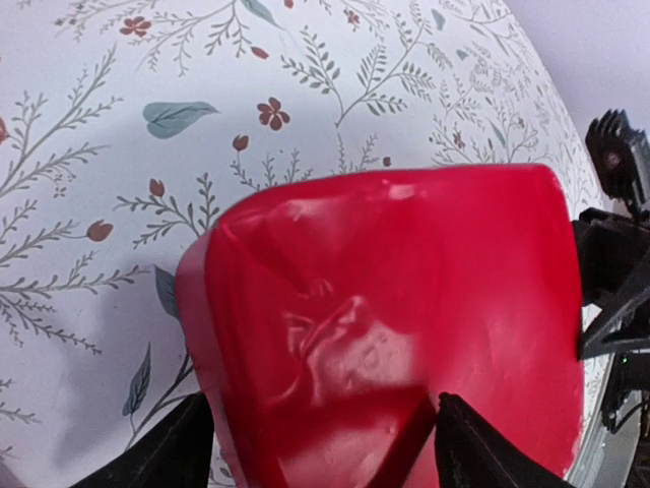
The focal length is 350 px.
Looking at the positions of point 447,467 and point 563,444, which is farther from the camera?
point 563,444

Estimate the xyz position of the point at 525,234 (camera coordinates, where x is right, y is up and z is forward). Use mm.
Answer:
(88, 2, 133)

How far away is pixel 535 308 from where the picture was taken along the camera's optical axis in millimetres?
127

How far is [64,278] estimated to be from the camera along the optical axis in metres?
0.099

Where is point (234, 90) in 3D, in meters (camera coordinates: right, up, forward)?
(-0.040, 0.068, 0.146)

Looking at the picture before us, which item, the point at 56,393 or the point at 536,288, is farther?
the point at 536,288

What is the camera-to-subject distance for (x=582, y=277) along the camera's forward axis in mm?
192

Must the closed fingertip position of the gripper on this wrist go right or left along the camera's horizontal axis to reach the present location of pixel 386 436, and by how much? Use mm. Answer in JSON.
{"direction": "right", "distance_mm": 17}

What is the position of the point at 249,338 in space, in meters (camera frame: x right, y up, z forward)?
(-0.015, -0.021, 0.071)

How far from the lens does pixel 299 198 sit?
0.083 meters

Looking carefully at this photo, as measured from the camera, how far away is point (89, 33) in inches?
4.45

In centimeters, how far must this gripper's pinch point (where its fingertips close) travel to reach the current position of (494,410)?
6.3

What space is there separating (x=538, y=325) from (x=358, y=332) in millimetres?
96

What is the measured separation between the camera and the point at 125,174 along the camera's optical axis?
0.117 meters

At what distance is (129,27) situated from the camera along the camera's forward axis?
123 millimetres

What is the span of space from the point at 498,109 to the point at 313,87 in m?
0.203

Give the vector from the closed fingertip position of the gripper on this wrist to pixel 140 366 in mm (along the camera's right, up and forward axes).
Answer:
(-66, 6, 14)

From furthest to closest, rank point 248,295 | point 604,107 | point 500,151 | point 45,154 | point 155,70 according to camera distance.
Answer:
point 604,107, point 500,151, point 155,70, point 45,154, point 248,295

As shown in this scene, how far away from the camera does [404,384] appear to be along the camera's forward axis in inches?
3.44

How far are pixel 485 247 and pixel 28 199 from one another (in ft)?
0.554

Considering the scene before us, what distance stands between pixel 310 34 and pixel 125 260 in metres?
0.155

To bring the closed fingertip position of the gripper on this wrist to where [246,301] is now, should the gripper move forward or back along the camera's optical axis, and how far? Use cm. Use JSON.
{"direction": "back", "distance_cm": 2.2}

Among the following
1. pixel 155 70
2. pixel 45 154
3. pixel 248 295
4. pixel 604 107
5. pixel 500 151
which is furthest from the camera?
pixel 604 107

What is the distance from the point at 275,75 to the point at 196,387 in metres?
0.146

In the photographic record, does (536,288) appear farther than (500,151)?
No

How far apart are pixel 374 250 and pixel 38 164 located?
0.125 metres

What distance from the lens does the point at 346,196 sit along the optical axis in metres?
0.090
